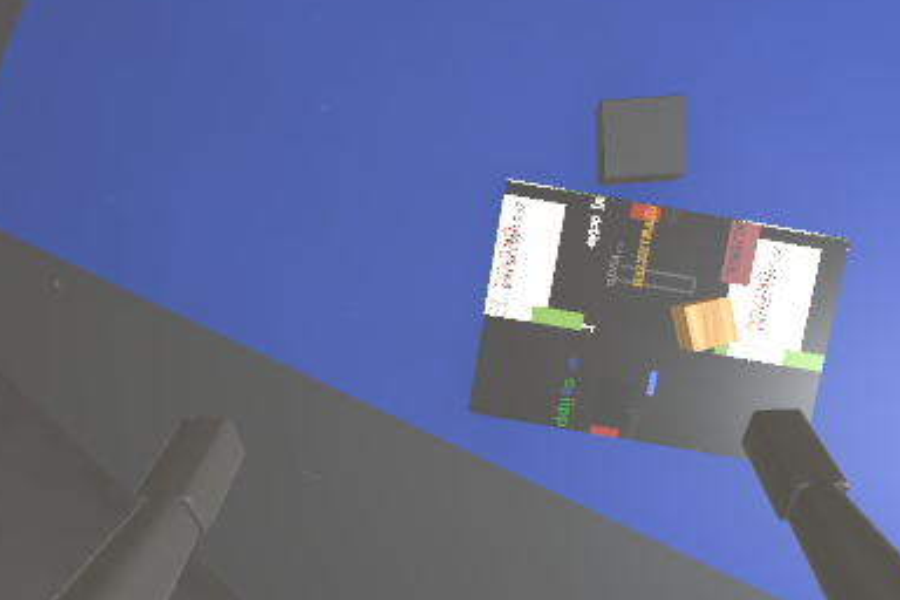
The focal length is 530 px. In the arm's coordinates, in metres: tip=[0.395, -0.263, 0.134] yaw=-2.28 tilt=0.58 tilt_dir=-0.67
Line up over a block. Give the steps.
Block: at (641, 139)
Going straight down, the gripper lands at: (504, 343)
Gap right in the picture ≈ 0.077 m
Gap up in the picture ≈ 0.115 m
Picture right, in the arm's axes = (cos(yaw), sin(yaw)) = (cos(-2.28), sin(-2.28)) = (-0.651, -0.759)
Picture up, in the arm's axes = (-sin(yaw), cos(yaw)) = (0.759, -0.651)
Move = gap right × picture right + gap up × picture up = 0.077 × (-0.651, -0.759) + 0.115 × (0.759, -0.651) = (0.037, -0.133) m
New position = tip + move = (0.395, -0.263) + (0.037, -0.133) = (0.432, -0.396) m
Distance to move = √(0.037² + (-0.133)²) = 0.138 m
Lined up before moving (within 0.02 m)? 0.138 ≥ 0.02, so no
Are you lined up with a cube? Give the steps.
Cube: at (704, 324)
Going straight down, the gripper lands at: (504, 343)
Gap right in the picture ≈ 0.109 m
Gap up in the picture ≈ 0.012 m
Picture right, in the arm's axes = (cos(yaw), sin(yaw)) = (cos(-2.28), sin(-2.28)) = (-0.651, -0.759)
Picture up, in the arm's axes = (-sin(yaw), cos(yaw)) = (0.759, -0.651)
Move = gap right × picture right + gap up × picture up = 0.109 × (-0.651, -0.759) + 0.012 × (0.759, -0.651) = (-0.062, -0.091) m
New position = tip + move = (0.395, -0.263) + (-0.062, -0.091) = (0.333, -0.354) m
Distance to move = √((-0.062)² + (-0.091)²) = 0.110 m
Lined up (within 0.02 m)? 0.110 ≥ 0.02, so no
